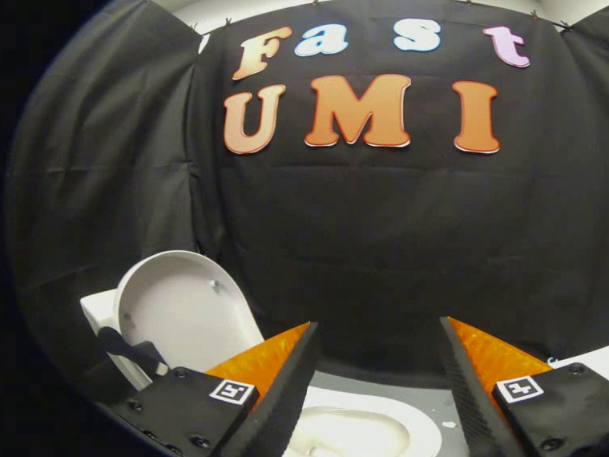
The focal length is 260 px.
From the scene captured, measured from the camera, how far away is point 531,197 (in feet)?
2.237

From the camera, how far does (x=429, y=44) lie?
74.6cm

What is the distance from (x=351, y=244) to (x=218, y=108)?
1061 mm

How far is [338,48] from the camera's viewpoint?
0.911 meters

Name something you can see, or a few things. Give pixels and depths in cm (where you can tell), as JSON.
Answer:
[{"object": "white ceramic bowl", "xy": [363, 438]}, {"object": "booth wall", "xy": [423, 242], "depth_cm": 89.7}, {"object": "white oval plastic toilet lid", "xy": [183, 310]}]

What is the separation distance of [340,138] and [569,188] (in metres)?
0.943

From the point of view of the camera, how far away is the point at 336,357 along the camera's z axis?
118.5cm

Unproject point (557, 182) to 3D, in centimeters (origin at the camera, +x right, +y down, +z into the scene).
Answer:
(90.8, -19.9, 61.6)

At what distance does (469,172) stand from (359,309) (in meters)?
0.778

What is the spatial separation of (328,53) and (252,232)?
3.279ft

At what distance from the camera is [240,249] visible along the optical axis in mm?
1280

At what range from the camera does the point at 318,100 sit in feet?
3.211

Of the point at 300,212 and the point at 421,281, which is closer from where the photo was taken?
the point at 421,281

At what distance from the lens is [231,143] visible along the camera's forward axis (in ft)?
3.929

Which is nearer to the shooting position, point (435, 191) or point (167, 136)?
point (435, 191)

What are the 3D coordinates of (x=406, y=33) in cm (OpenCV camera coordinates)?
(35.4, -98.6, 77.6)

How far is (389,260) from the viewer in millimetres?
967

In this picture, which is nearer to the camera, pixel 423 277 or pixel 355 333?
pixel 423 277
